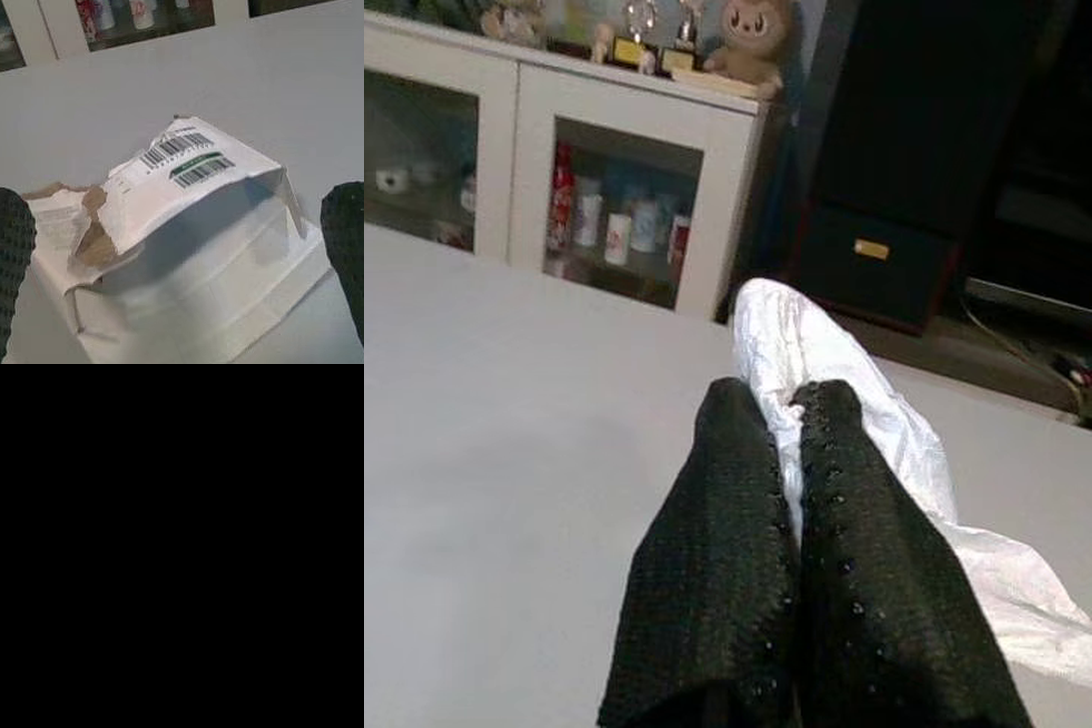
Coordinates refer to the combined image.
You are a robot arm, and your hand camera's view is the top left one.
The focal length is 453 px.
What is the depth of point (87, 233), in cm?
16.6
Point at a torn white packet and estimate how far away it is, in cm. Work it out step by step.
Location: (176, 243)
Edges: (64, 317), (291, 187)
Apparent size = √((291 − 64)² + (317 − 187)²) = 262 px
Actual size ≈ 10.3 cm
Depth = focal length × actual size / apparent size = 453 × 10.3 / 262 = 17.8 cm
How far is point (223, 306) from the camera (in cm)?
15.9
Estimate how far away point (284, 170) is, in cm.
17.9
